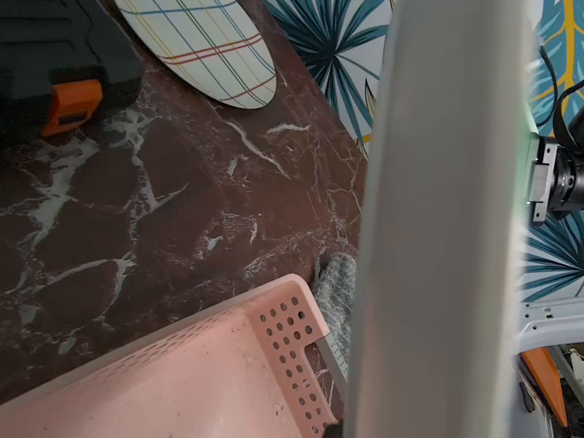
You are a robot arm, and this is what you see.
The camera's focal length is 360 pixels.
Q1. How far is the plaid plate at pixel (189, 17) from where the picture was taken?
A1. Maybe 0.560 meters.

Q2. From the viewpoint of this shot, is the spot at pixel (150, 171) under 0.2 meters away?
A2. no

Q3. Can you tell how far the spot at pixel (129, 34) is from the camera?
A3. Estimated at 0.474 meters.

